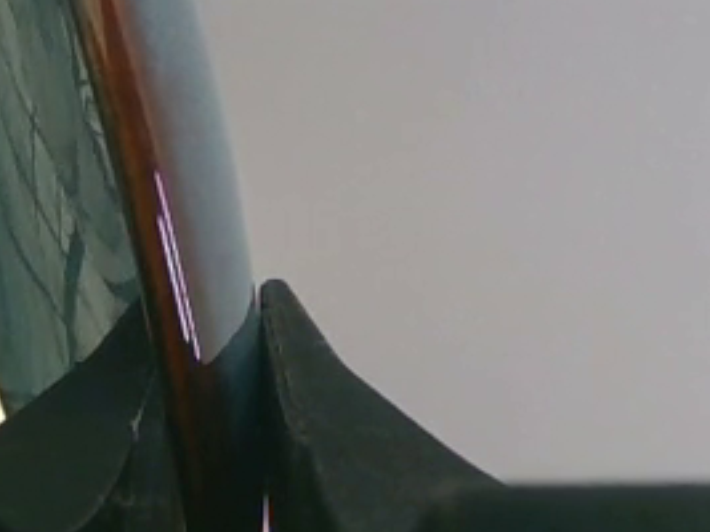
**Report the depth value at the surface at (1, 51). Measure in mm. Reply in plain English.**
From the lens, the surface at (1, 51) is about 161 mm away.

**Estimate the distance from the camera to the surface at (626, 331). Measure in mm. Reply in plain English.**
The surface at (626, 331) appears at a camera distance of 675 mm.

**What's the depth to the surface at (370, 269) in mm? Reply in plain English.**
Along the camera's viewing axis, the surface at (370, 269) is 726 mm out.

**Range to the surface at (360, 41) in mm? Reply in plain English.**
The z-distance from the camera to the surface at (360, 41) is 626 mm.

